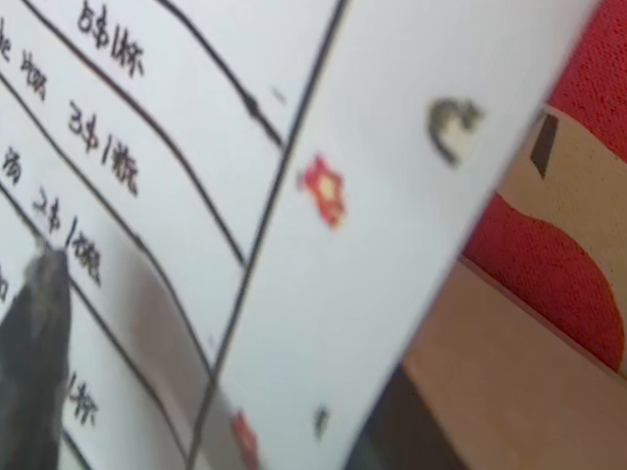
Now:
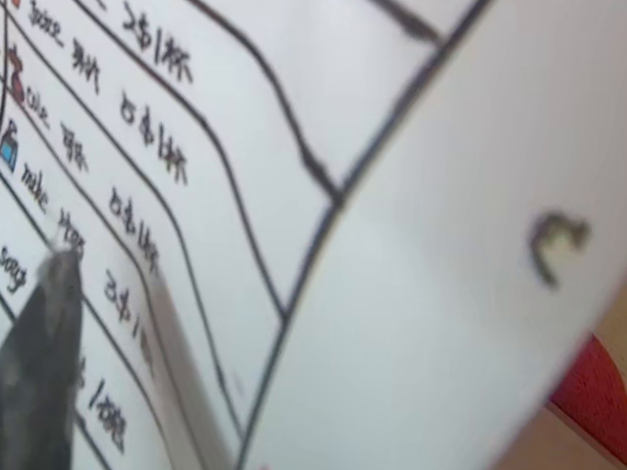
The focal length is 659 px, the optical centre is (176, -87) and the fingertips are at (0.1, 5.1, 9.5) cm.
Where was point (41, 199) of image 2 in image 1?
[4, 47]
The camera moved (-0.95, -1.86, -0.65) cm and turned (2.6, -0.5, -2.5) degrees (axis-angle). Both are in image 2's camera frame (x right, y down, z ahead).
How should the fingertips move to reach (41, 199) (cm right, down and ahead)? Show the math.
Same point in image 1: (4, 47)
Lens distortion: small, but non-square pixels can throw off triangulation
Depth ≈ 13.2 cm
Right of the camera ≈ -2.7 cm
Down from the camera ≈ 5.4 cm
Offset = (right, down, depth) - fingertips = (-2.7, 5.4, 13.2) - (0.1, 5.1, 9.5) = (-2.8, 0.3, 3.7) cm
If I closed now, would that point be between the fingertips? no
